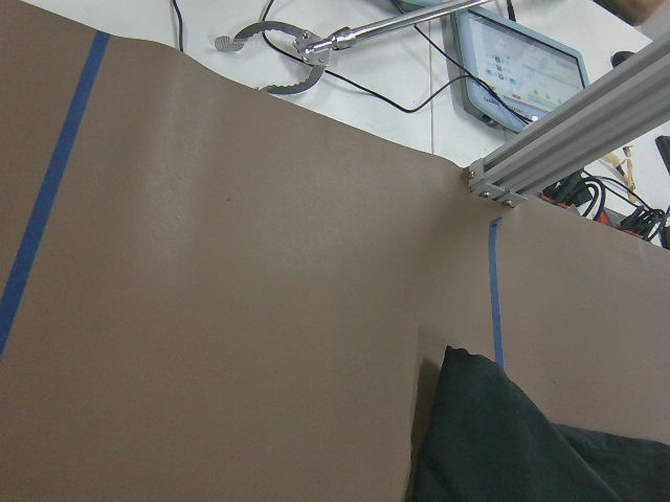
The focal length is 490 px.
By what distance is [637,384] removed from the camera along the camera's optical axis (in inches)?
21.56

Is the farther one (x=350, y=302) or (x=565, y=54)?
(x=565, y=54)

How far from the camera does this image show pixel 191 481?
0.31 m

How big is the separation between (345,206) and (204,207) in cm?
12.8

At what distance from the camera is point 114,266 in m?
0.33

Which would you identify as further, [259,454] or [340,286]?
[340,286]

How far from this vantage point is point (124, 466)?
0.972ft

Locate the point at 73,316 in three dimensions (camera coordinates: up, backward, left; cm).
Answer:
(-4.0, -31.1, 16.7)

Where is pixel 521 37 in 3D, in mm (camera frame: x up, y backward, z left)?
(372, -833, -319)

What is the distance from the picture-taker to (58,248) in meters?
0.32

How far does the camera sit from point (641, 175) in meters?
0.93

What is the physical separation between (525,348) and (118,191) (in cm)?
39.6

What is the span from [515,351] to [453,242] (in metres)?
0.12

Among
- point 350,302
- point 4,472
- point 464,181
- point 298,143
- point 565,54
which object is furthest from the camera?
point 565,54

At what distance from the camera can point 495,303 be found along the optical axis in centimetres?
48.8

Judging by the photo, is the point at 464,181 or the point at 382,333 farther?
the point at 464,181

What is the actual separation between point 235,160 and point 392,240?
158 mm

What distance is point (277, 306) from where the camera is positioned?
378 mm

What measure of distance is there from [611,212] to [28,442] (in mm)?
837

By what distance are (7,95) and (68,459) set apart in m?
0.25

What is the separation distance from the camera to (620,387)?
0.53m

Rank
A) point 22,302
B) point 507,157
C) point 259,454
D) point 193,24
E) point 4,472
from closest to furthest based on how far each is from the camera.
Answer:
point 4,472
point 22,302
point 259,454
point 507,157
point 193,24

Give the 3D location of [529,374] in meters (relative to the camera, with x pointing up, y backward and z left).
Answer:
(-0.119, -0.478, -0.190)
